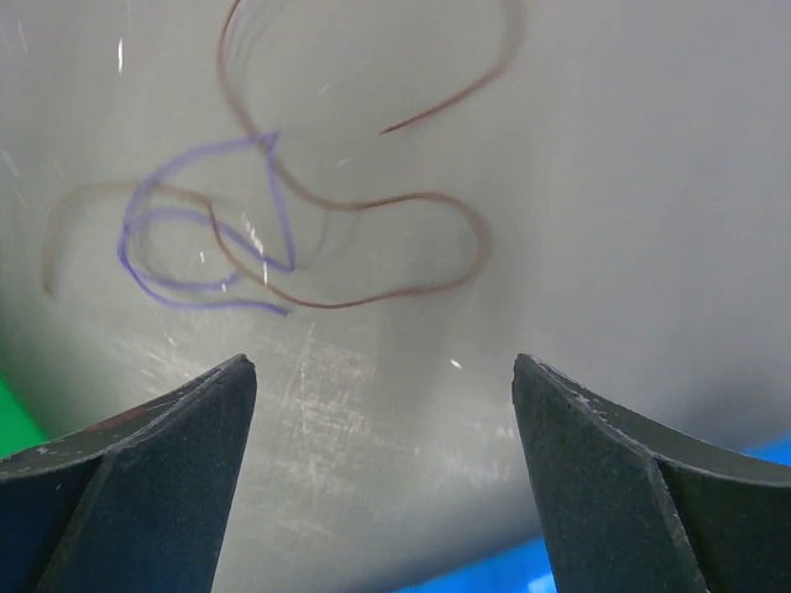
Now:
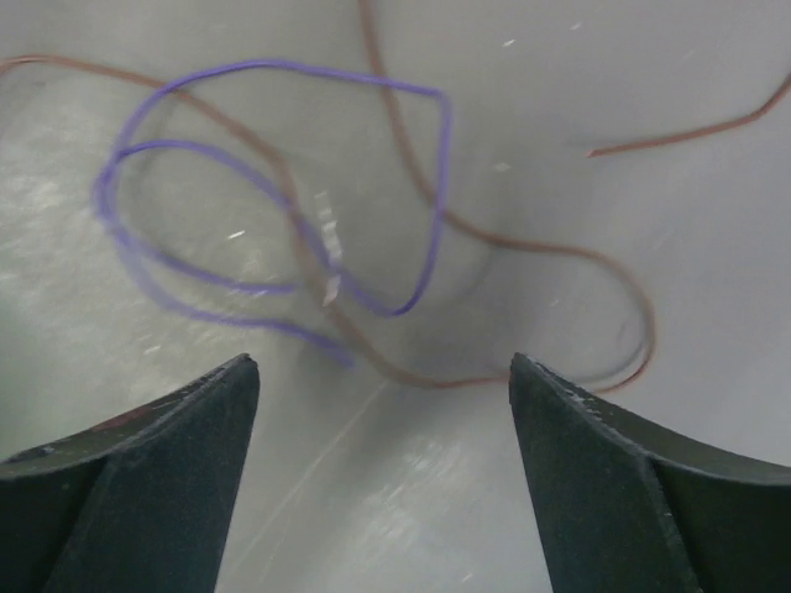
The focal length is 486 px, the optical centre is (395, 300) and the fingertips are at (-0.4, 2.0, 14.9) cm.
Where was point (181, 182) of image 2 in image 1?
[166, 236]
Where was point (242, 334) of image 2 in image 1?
[220, 316]
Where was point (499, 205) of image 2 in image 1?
[350, 184]
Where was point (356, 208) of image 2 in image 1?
[265, 217]
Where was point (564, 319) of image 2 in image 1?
[417, 243]
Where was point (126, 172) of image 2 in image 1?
[134, 238]
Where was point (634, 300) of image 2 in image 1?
[461, 217]
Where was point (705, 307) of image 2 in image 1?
[515, 206]
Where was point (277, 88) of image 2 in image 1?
[201, 163]
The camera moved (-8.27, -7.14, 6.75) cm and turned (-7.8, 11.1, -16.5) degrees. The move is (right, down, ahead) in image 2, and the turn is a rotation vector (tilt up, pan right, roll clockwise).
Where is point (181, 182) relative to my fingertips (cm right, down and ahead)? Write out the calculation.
Same point in image 1: (166, 236)
Lens distortion: small
Without the rotation = (166, 236) rotated by (7.8, -11.1, 16.5) degrees = (71, 67)
Parallax in y = 67 − 182 = -115 px
Pixels from centre = 67 − 300 = -233 px
Depth = (focal length × move down − pixels from centre × move ahead) ÷ parallax = (486 × (-7.14) − (-233) × 6.75) ÷ (-115) = (-3470.04 − (-1572.75)) ÷ (-115) = -1897.29 ÷ (-115) = 16.5 cm
Right of the camera = (x − centre x) × depth ÷ focal length = (181 − 395) × 16.5 ÷ 486 = -7.3 cm
Down from the camera = (y − centre y) × depth ÷ focal length = (182 − 300) × 16.5 ÷ 486 = -4.0 cm
From the fingertips = (right, down, depth) − fingertips = (-7.3, -4.0, 16.5) − (-0.4, 2.0, 14.9) = (-6.9, -6.0, 1.6) cm
Would the fingertips close on that exact spot? no
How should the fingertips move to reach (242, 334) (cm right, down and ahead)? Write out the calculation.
Same point in image 1: (220, 316)
Lens distortion: small
Without the rotation = (220, 316) rotated by (7.8, -11.1, 16.5) degrees = (115, 178)
Parallax in y = 178 − 334 = -156 px
Pixels from centre = 178 − 300 = -122 px
Depth = (focal length × move down − pixels from centre × move ahead) ÷ parallax = (486 × (-7.14) − (-122) × 6.75) ÷ (-156) = (-3470.04 − (-823.5)) ÷ (-156) = -2646.54 ÷ (-156) = 17.0 cm
Right of the camera = (x − centre x) × depth ÷ focal length = (242 − 395) × 17.0 ÷ 486 = -5.4 cm
Down from the camera = (y − centre y) × depth ÷ focal length = (334 − 300) × 17.0 ÷ 486 = 1.2 cm
From the fingertips = (right, down, depth) − fingertips = (-5.4, 1.2, 17.0) − (-0.4, 2.0, 14.9) = (-5.0, -0.8, 2.1) cm
Would the fingertips close on that exact spot? no
